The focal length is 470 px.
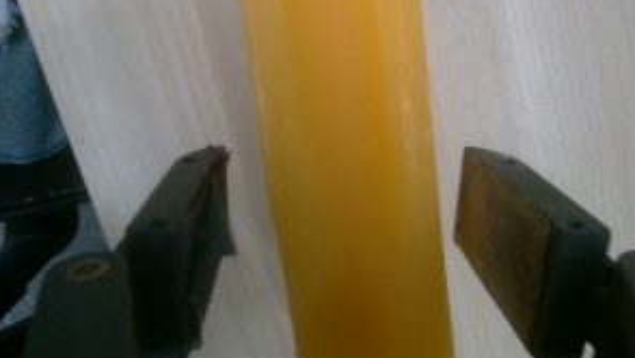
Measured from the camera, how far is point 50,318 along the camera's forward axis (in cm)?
5.7

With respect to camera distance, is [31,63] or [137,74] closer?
[137,74]

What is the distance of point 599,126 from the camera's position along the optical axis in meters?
0.173

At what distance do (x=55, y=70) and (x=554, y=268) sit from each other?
5.60 inches

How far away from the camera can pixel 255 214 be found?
161 millimetres

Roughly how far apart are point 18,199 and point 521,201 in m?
0.293

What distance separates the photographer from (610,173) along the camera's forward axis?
0.178 metres

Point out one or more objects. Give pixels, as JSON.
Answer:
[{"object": "orange block", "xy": [340, 139]}]

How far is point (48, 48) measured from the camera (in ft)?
0.453

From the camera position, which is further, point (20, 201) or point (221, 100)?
point (20, 201)

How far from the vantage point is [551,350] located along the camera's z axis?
3.05 inches

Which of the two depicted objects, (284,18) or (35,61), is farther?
(35,61)

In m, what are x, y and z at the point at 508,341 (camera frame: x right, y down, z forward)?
(0.077, 0.066, 0.198)

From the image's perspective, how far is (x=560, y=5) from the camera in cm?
16.0

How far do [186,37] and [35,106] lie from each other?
0.092m

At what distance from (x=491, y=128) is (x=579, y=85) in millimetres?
34

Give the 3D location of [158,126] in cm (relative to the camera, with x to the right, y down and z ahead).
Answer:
(-5.1, -1.7, 14.8)

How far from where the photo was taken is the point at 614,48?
0.539ft
